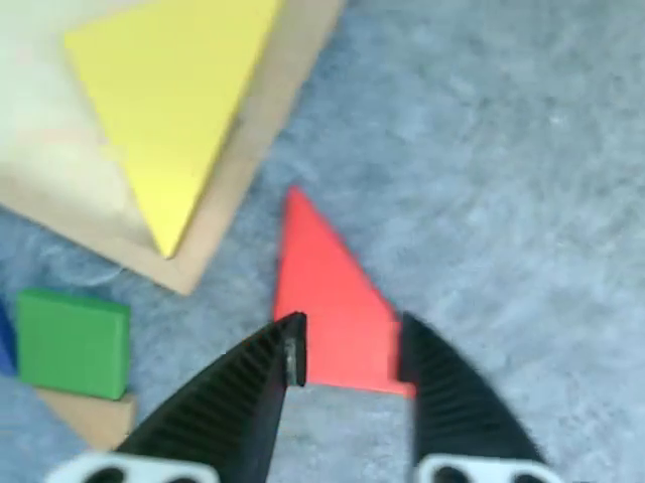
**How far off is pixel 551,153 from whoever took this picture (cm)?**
14.5

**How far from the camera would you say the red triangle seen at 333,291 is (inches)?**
6.0

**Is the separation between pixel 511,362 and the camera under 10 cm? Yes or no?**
No

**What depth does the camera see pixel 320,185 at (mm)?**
147

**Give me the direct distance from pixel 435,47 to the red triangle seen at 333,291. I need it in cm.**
8.2

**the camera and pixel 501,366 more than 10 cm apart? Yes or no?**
Yes

